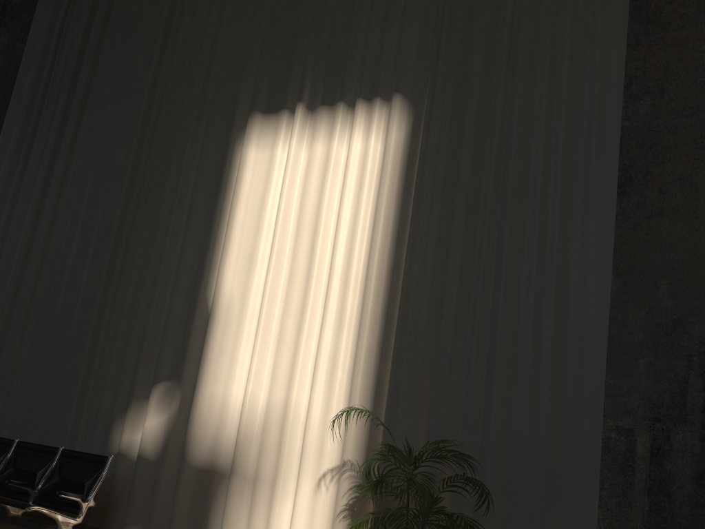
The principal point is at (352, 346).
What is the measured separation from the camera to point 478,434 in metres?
4.57

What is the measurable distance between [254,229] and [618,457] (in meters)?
3.84

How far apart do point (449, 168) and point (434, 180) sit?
162 mm

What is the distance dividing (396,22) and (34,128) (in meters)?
4.97

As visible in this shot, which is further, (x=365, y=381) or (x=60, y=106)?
(x=60, y=106)

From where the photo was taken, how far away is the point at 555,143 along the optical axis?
4.87 m

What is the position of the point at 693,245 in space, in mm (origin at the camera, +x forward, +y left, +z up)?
(4425, -2495, 737)

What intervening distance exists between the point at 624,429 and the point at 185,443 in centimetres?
373

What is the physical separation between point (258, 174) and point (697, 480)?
15.3 feet

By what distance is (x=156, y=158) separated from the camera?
674 centimetres

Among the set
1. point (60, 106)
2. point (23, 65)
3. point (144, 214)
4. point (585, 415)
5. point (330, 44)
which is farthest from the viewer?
point (23, 65)

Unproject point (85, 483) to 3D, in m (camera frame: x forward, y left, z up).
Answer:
(5.05, 2.23, -1.14)

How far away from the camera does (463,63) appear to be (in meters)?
5.40

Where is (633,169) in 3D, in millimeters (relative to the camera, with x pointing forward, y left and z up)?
(4730, -2193, 1385)

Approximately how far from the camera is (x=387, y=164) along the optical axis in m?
5.45

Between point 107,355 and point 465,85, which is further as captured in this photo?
point 107,355

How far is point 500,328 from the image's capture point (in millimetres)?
4730

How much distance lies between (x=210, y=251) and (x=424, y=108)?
2.48m

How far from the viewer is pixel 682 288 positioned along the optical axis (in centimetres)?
439

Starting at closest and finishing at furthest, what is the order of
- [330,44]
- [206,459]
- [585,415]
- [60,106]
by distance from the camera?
[585,415] < [206,459] < [330,44] < [60,106]

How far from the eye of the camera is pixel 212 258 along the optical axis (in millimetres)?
6097

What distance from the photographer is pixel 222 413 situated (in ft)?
18.3
